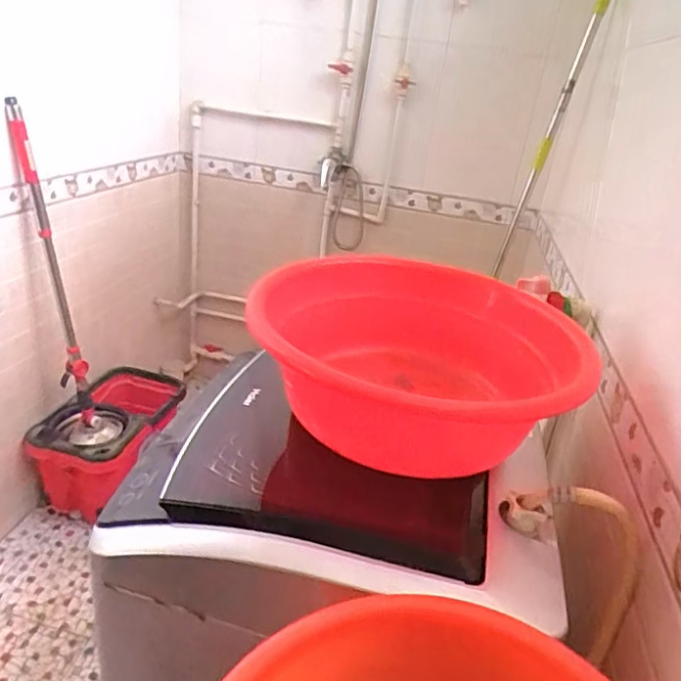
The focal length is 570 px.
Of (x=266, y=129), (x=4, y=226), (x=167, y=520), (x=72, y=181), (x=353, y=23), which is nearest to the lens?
(x=167, y=520)

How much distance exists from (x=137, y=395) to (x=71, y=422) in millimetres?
307

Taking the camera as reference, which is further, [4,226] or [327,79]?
[327,79]

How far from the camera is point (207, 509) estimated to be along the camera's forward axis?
0.588m

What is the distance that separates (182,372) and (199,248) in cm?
52.1

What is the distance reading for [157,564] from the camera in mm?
585

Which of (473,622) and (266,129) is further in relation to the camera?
(266,129)

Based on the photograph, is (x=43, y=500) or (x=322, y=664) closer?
(x=322, y=664)

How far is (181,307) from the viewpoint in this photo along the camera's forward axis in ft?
7.257

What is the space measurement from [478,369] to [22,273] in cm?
117.0

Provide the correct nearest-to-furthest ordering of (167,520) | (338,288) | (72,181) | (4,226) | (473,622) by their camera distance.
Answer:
(473,622) → (167,520) → (338,288) → (4,226) → (72,181)

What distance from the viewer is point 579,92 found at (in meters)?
1.318

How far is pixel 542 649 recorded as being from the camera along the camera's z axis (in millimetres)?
476

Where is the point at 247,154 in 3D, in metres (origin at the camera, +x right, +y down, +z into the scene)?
(-0.329, -0.656, 2.019)

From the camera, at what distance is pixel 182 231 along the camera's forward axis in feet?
7.029

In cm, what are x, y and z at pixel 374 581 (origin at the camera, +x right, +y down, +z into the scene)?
(3.1, 22.4, 53.3)

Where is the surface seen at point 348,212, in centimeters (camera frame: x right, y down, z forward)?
(2.9, -44.8, 201.1)

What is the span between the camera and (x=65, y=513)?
1.673 meters

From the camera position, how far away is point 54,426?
5.383 feet

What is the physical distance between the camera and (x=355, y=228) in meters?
2.022

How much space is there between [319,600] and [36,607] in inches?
48.70

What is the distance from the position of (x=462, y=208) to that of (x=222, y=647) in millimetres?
1555
